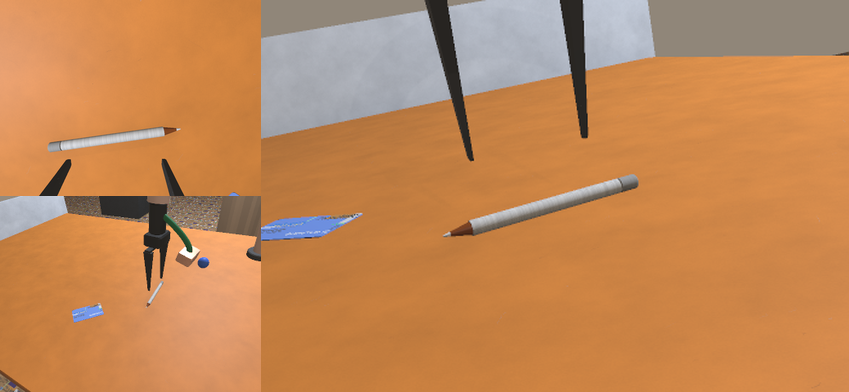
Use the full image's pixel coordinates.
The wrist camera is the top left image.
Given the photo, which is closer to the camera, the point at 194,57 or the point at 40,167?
the point at 194,57

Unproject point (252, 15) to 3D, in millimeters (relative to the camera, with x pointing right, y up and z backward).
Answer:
(109, 74, -140)

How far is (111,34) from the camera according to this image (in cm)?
14.1

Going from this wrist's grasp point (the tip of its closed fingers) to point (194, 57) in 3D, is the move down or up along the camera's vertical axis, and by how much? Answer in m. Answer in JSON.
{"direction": "up", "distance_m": 0.090}

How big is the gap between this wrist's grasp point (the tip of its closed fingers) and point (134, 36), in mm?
109

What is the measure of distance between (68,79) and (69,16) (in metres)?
0.055

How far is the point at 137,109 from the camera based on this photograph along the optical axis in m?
0.163

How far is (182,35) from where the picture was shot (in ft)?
0.470

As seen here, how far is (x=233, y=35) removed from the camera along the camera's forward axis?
14.5 cm

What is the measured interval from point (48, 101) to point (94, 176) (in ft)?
0.334

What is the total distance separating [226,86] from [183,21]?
0.256 feet

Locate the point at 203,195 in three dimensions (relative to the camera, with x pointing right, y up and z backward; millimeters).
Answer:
(94, -125, -201)

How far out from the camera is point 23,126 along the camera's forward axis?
164 mm

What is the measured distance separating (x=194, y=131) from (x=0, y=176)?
0.746 ft

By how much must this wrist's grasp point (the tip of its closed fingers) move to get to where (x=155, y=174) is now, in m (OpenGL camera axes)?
(0.041, -0.040, -0.062)

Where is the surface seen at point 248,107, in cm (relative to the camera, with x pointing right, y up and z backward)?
(12.6, -1.1, -16.7)

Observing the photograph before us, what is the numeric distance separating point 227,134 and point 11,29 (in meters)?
0.238

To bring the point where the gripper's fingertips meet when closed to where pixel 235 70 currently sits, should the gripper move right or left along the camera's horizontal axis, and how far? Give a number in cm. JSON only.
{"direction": "right", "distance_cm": 11.5}

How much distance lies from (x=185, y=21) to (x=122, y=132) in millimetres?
122

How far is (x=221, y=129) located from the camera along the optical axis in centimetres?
17.4

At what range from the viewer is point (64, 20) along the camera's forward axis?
0.136 meters

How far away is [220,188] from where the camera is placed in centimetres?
19.9

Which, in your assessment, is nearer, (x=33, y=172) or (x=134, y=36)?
(x=134, y=36)

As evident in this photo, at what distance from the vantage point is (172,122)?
16.9cm
